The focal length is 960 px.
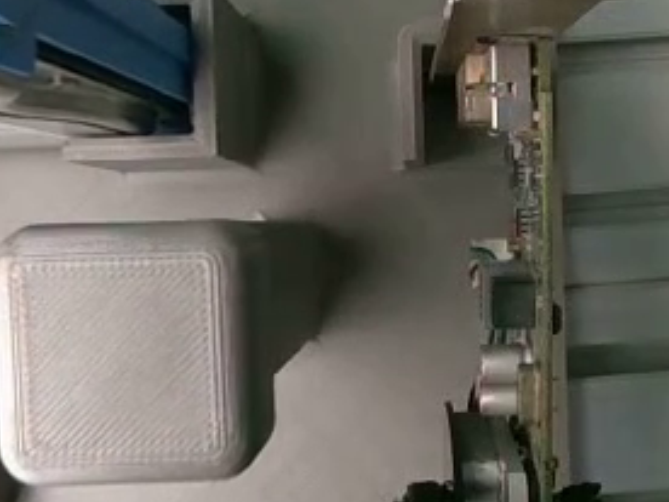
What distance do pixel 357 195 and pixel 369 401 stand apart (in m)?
0.053

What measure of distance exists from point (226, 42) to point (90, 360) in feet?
0.411

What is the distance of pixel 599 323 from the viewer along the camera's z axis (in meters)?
0.245

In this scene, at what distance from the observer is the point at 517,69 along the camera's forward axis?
0.506 feet

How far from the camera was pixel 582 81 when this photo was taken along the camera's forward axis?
0.243 metres

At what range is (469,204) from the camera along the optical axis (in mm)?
242

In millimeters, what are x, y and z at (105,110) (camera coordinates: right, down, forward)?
(-42, -26, 185)

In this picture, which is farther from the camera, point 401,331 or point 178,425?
point 401,331

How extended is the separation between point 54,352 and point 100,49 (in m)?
0.066

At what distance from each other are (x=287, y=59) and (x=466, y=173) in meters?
0.054

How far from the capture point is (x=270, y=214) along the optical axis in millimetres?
248

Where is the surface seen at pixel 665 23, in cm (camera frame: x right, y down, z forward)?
(8.6, -6.0, 24.0)

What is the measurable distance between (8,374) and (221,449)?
2.5cm

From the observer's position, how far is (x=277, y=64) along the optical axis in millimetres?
246

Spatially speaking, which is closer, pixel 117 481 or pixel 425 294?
pixel 117 481

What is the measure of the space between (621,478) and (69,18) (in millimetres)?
180

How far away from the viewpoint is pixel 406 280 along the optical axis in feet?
0.803

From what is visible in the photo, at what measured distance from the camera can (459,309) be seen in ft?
0.800

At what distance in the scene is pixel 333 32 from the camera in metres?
0.244

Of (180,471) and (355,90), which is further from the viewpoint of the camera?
(355,90)

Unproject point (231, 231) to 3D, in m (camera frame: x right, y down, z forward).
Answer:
(-0.011, -0.002, 0.110)
